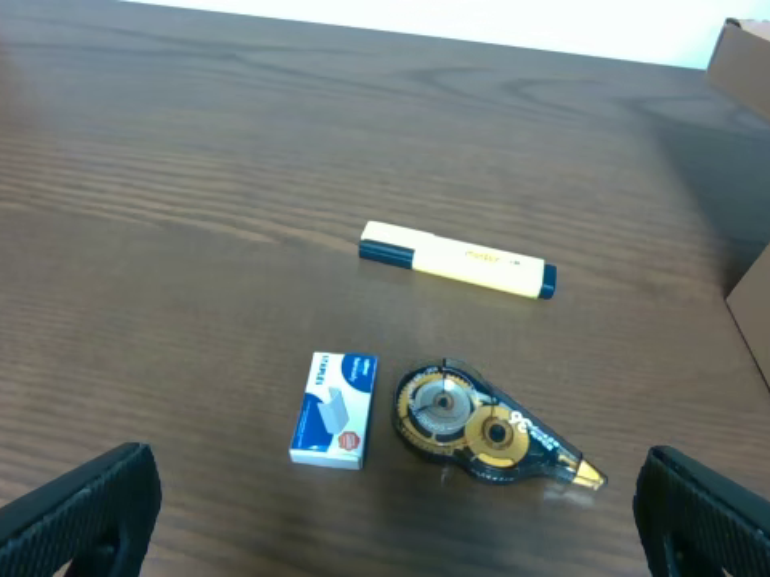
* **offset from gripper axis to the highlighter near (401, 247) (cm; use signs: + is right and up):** (0.5, -4.1)
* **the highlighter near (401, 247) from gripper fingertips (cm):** 22.1
